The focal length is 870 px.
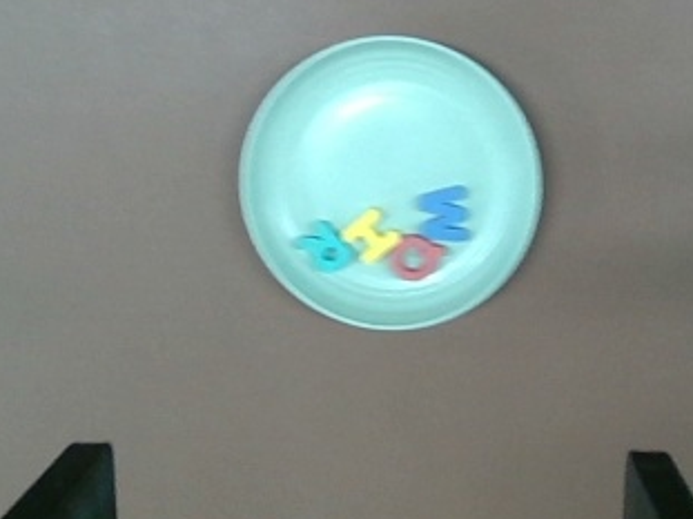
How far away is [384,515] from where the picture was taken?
2.168 ft

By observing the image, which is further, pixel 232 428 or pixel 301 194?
pixel 232 428

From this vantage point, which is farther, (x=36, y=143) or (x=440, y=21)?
(x=36, y=143)

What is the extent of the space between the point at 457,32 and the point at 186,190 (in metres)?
0.221

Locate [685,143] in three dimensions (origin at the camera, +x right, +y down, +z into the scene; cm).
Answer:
(23.2, -7.9, 56.9)

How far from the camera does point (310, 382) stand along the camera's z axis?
2.112ft

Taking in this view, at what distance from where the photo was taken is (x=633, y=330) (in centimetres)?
60.4

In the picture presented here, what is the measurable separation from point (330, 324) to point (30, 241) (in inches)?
8.86

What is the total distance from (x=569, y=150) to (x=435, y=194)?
0.097 metres

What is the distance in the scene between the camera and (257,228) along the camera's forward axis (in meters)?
0.599

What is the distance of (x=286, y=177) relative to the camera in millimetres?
604

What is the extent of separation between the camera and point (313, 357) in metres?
0.639

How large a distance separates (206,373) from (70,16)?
27.1 cm

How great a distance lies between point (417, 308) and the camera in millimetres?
600

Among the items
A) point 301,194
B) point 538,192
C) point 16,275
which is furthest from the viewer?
point 16,275

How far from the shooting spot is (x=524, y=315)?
612 mm

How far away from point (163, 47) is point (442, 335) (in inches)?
11.05

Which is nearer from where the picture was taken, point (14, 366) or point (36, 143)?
point (36, 143)

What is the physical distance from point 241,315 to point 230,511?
0.152 metres

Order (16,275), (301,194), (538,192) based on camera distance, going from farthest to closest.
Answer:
(16,275), (301,194), (538,192)

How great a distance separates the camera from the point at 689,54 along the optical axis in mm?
555

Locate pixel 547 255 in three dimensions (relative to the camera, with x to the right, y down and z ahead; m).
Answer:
(0.141, -0.003, 0.600)

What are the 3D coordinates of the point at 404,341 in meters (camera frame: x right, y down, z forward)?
(0.043, 0.058, 0.628)
